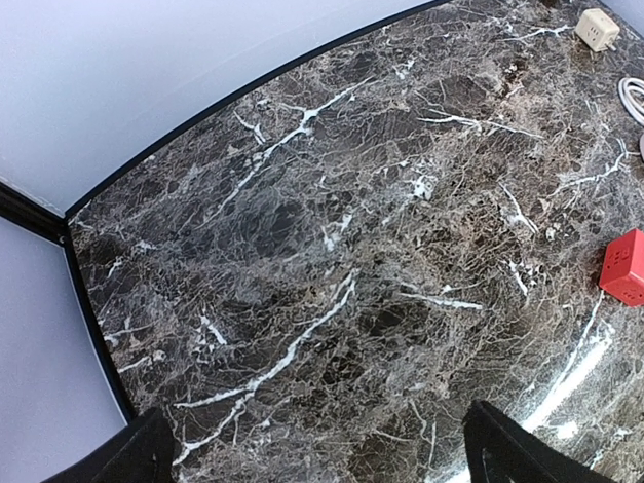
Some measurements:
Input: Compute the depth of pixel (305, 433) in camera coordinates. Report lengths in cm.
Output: Roughly 30.3 cm.
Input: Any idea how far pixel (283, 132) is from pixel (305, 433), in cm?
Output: Roughly 33.4 cm.
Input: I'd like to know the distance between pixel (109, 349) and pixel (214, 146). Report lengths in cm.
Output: Roughly 27.7 cm.
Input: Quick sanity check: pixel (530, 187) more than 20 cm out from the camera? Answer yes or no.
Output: Yes.
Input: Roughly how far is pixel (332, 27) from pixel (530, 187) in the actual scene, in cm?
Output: Roughly 35.2 cm.
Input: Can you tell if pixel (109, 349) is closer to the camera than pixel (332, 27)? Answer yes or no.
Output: Yes.
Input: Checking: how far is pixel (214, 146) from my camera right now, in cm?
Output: Roughly 41.4 cm.
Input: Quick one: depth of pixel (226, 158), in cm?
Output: Roughly 40.6 cm.
